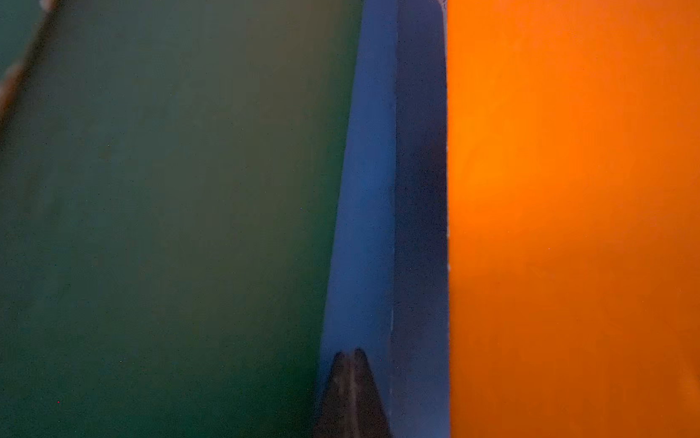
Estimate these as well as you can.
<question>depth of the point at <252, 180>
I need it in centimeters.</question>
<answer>around 7.7 cm</answer>
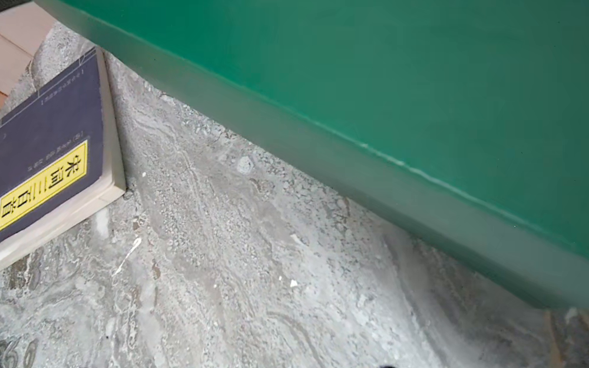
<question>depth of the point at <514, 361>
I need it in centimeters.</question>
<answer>around 17.4 cm</answer>
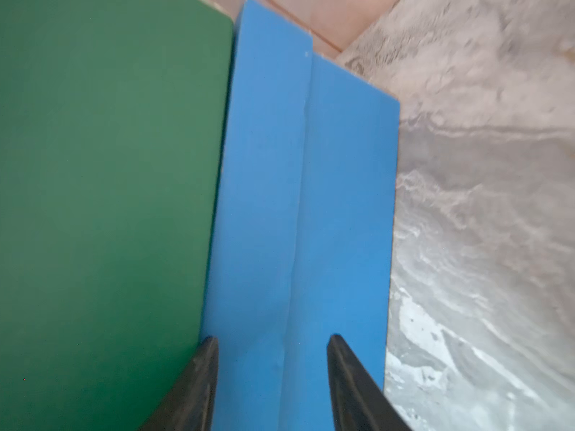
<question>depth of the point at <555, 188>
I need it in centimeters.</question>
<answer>around 10.2 cm</answer>
